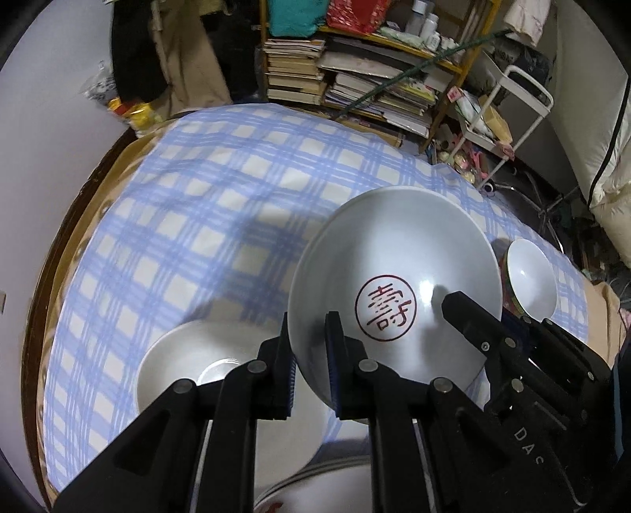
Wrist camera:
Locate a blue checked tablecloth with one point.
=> (x=189, y=221)
